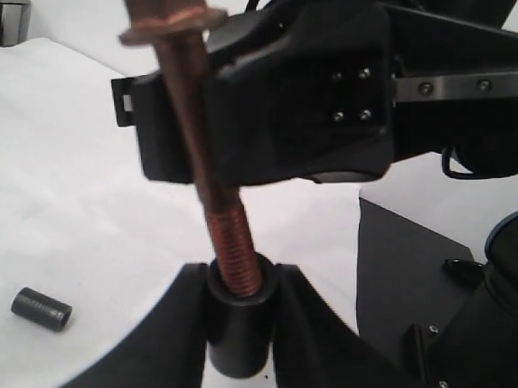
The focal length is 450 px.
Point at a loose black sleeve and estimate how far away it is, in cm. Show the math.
Pixel: (41, 309)
Edge pixels: (15, 298), (68, 321)
Size in the image = sqrt((68 - 15)^2 + (321 - 298)^2) = 58 px
True size: about 3.6 cm
Depth = focal length * true size / size in the image = 450 * 3.6 / 58 = 27.9 cm
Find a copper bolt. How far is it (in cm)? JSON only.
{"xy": [190, 131], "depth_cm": 8.9}
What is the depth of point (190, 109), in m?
0.087
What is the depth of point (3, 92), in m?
0.551
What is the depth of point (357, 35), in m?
0.107
